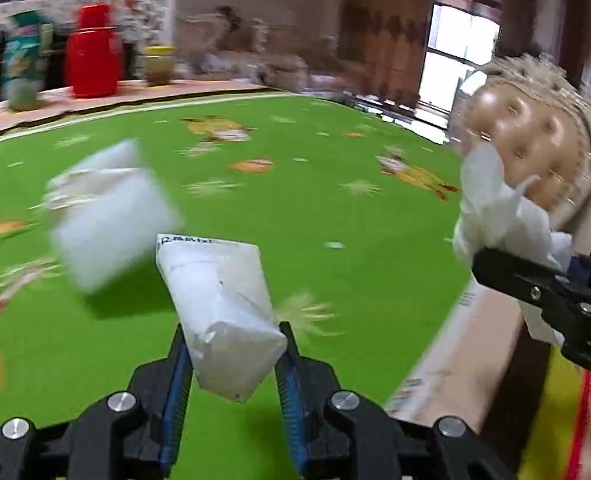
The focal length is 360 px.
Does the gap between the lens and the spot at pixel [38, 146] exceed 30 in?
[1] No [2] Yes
[1]
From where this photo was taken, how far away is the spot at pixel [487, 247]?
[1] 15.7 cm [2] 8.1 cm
[1]
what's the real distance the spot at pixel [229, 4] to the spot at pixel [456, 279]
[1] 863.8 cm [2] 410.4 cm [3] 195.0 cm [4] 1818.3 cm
[2]
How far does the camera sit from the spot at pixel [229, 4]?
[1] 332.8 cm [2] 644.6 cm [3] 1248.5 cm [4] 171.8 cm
[1]
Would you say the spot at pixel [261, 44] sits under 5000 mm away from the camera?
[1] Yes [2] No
[1]
